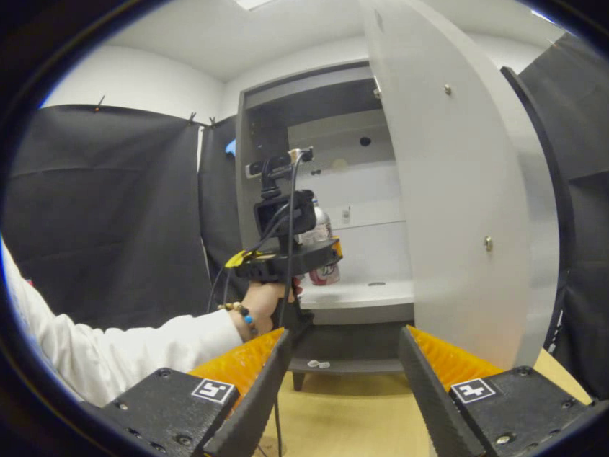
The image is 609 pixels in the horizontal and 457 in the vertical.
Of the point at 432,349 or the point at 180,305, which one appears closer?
the point at 432,349

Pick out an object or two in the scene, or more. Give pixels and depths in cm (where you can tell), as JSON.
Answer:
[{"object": "wooden table", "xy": [349, 431]}, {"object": "cabinet door", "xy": [457, 214]}, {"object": "bottle", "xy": [321, 229]}, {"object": "cable", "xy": [277, 423]}, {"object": "white shelf", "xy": [360, 294], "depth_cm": 44.9}, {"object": "white sleeve", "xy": [117, 344]}]

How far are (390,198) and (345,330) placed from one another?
0.48 metres

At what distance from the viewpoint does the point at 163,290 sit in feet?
2.75

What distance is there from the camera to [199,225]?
3.550 ft

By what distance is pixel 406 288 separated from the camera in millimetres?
426

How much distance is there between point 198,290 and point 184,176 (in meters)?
0.62

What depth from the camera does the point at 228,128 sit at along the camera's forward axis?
1.14 m

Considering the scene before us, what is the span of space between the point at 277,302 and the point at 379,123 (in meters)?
0.66

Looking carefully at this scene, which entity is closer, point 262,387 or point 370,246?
point 262,387

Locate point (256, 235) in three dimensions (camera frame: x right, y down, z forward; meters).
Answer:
(-0.110, 0.017, 0.526)

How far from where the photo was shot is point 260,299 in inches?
10.60

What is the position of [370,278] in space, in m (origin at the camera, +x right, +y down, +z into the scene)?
(0.184, 0.162, 0.624)

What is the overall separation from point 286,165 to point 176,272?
2.868ft

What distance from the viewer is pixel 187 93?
108.8cm

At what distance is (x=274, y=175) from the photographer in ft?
1.05

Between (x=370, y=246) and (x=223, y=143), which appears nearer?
(x=370, y=246)

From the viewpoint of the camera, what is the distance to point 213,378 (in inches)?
3.12
